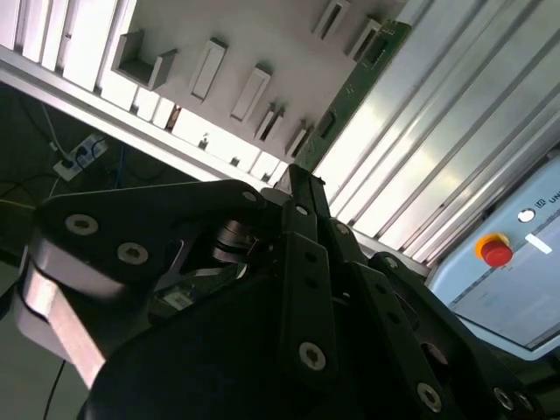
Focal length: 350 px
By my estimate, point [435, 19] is 12.2 inches from the camera.
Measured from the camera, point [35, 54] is 13.4 inches away.
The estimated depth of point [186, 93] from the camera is 13.2 inches.
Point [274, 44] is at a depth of 12.6 inches.
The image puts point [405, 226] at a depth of 16.8 inches.
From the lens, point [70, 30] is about 13.0 inches away.
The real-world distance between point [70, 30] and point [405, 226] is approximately 16.4 inches.
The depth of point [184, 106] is 13.9 inches.
